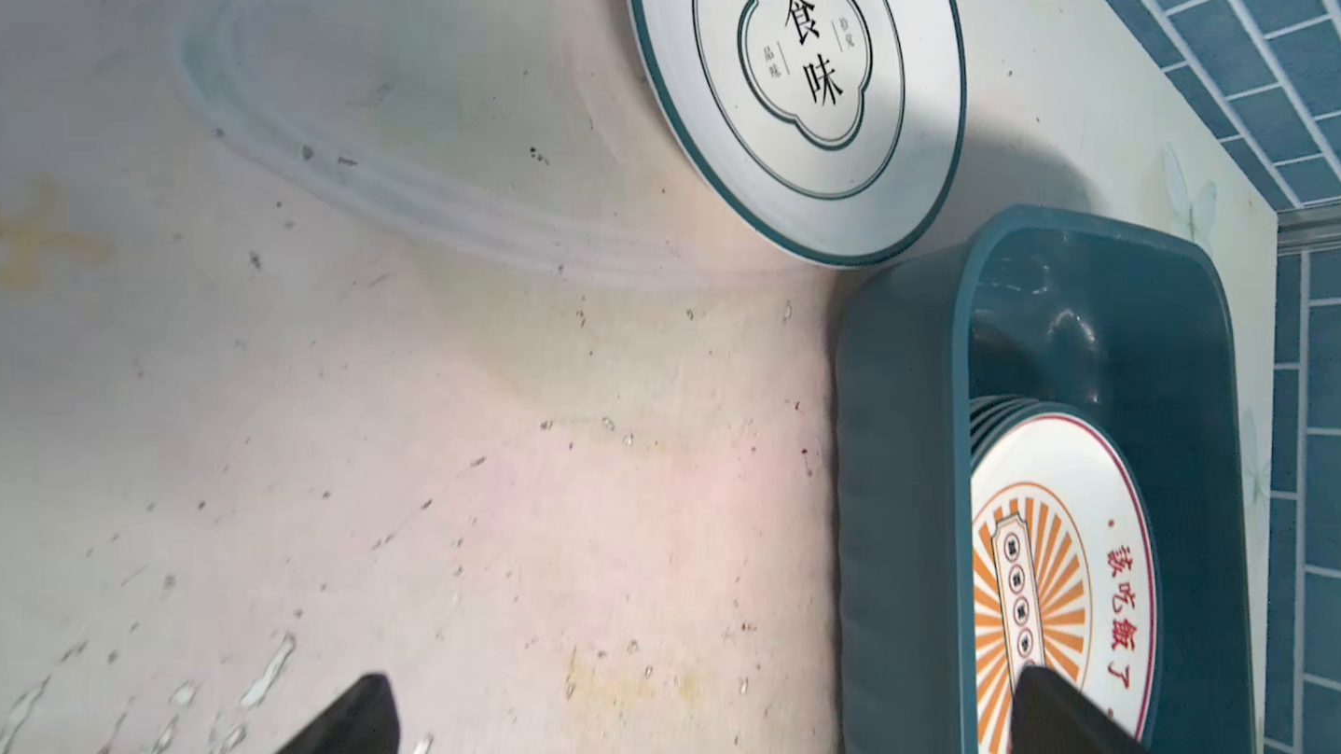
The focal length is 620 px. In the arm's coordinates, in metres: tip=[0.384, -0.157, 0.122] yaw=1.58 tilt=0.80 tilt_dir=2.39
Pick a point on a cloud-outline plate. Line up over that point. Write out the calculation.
Cloud-outline plate: at (798, 14)
Where the gripper would land: (474, 550)
Error right in the image ≈ 0.122 m
Error up in the image ≈ 0.188 m
Image right, in the arm's axes = (cos(yaw), sin(yaw)) = (cos(1.58), sin(1.58)) = (-0.009, 1.000)
Image up, in the arm's axes = (-sin(yaw), cos(yaw)) = (-1.000, -0.009)
Move = error right * image right + error up * image up = 0.122 * (-0.009, 1.000) + 0.188 * (-1.000, -0.009) = (-0.189, 0.120) m
New position = tip + move = (0.384, -0.157) + (-0.189, 0.120) = (0.195, -0.037) m
Length of the move = sqrt((-0.189)^2 + 0.120^2) = 0.224 m
Already lined up (within 0.02 m)? 0.224 >= 0.02, so no
